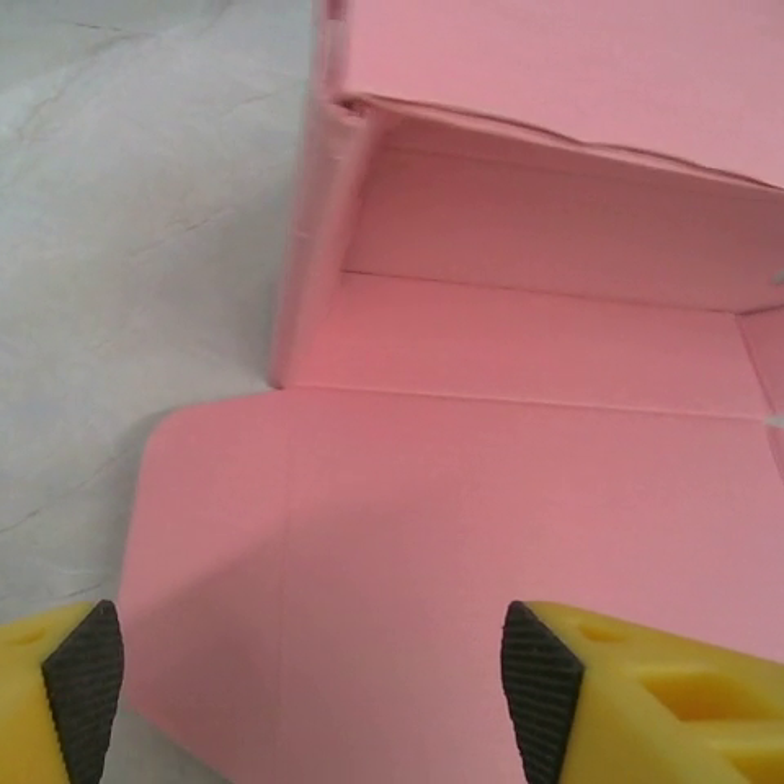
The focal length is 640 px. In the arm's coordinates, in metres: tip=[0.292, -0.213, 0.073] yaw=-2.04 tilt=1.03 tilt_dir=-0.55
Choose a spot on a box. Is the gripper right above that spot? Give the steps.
Box: at (559, 298)
Going straight down, the gripper lands at: (277, 692)
Gap right in the picture: about 0.087 m
Gap up in the picture: about 0.114 m
Picture right, in the arm's axes = (cos(yaw), sin(yaw)) = (cos(-2.04), sin(-2.04)) = (-0.452, -0.892)
Picture up, in the arm's axes = (-sin(yaw), cos(yaw)) = (0.892, -0.452)
Move = gap right * picture right + gap up * picture up = 0.087 * (-0.452, -0.892) + 0.114 * (0.892, -0.452) = (0.062, -0.129) m
Target = tip + move = (0.292, -0.213) + (0.062, -0.129) = (0.354, -0.342) m
Distance to move = sqrt(0.062^2 + (-0.129)^2) = 0.143 m
Lined up (within 0.02 m)? 0.143 >= 0.02, so no
